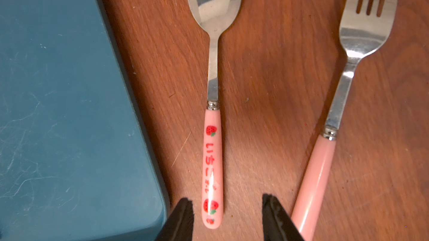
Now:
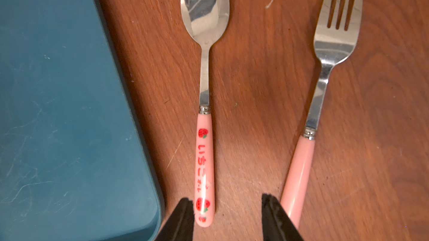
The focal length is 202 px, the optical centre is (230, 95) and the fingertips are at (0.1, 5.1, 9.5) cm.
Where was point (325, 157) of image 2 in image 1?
[345, 158]
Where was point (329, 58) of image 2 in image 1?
[357, 49]
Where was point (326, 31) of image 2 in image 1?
[355, 17]
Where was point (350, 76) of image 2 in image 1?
[379, 69]
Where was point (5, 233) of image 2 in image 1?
[9, 226]
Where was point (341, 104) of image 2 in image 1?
[366, 100]
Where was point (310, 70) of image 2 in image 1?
[333, 62]
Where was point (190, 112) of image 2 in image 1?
[197, 107]
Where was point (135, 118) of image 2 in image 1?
[138, 113]
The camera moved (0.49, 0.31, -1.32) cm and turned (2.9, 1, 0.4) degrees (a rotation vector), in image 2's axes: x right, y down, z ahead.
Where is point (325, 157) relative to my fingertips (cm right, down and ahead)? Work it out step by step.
In image 1: (345, 158)
Lens distortion: small
With the camera's turn undone = (345, 158) rotated by (-2.9, -1, -0.4) degrees = (343, 168)
Disparity in x = 343 − 325 = 18 px
Pixels from centre = 343 − 230 = 113 px
Depth = (focal length × move right − pixels from centre × move ahead) ÷ disparity = (202 × 0.49 − 113 × (-1.32)) ÷ 18 = (98.98 − (-149.16)) ÷ 18 = 248.14 ÷ 18 = 13.8 cm
Right of the camera ≈ 6.5 cm
Down from the camera ≈ 4.0 cm
Offset = (right, down, depth) − fingertips = (6.5, 4.0, 13.8) − (0.1, 5.1, 9.5) = (6.4, -1.1, 4.3) cm
Would the fingertips close on that exact spot? no
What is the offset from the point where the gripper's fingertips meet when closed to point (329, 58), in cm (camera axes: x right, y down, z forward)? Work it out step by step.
In image 1: (357, 49)
Lens distortion: small
With the camera's turn undone = (357, 49) rotated by (-2.9, -1, -0.4) degrees = (351, 59)
Disparity in x = 351 − 329 = 22 px
Pixels from centre = 351 − 230 = 121 px
Depth = (focal length × move right − pixels from centre × move ahead) ÷ disparity = (202 × 0.49 − 121 × (-1.32)) ÷ 22 = (98.98 − (-159.72)) ÷ 22 = 258.7 ÷ 22 = 11.8 cm
Right of the camera ≈ 5.9 cm
Down from the camera ≈ -2.0 cm
Offset = (right, down, depth) − fingertips = (5.9, -2.0, 11.8) − (0.1, 5.1, 9.5) = (5.8, -7.1, 2.3) cm
Would the fingertips close on that exact spot? no
